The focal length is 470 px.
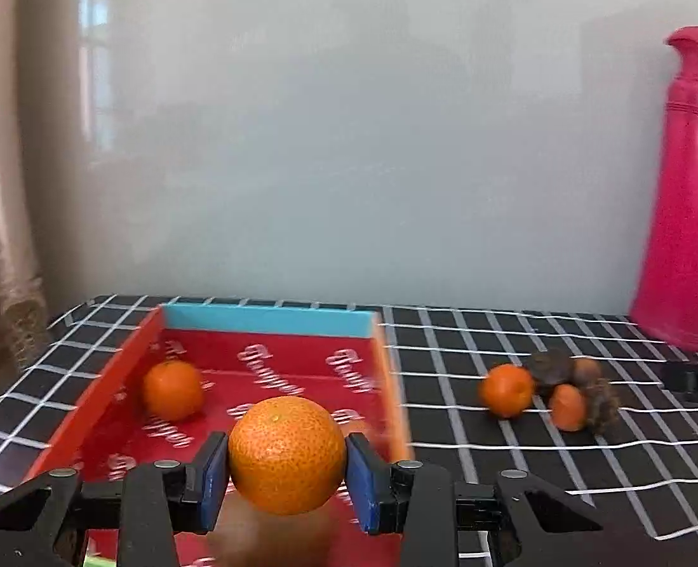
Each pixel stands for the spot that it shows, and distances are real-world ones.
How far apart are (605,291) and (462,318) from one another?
0.23m

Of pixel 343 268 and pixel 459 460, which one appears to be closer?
pixel 459 460

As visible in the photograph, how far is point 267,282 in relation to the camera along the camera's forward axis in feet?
1.81

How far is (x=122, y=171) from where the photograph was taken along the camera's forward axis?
502 millimetres

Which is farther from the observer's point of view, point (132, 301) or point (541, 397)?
point (132, 301)

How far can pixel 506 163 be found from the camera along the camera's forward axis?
0.51 metres

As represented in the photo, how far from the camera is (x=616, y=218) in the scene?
531 millimetres

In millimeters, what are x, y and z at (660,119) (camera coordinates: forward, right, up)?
(491, 407, 218)

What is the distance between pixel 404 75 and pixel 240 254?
0.28m

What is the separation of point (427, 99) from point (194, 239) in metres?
0.31

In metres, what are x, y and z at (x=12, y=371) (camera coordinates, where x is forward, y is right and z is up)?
(0.483, -0.423, -0.103)

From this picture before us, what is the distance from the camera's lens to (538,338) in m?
0.47

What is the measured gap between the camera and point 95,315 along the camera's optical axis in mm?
442

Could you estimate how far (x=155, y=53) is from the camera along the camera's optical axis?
1.513 feet

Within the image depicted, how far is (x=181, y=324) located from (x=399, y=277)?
10.97 inches

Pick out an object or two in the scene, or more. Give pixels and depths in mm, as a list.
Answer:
- red box (262, 374): 361 mm

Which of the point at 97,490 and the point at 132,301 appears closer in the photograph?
the point at 97,490

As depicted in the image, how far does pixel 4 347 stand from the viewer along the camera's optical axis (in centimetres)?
47.3
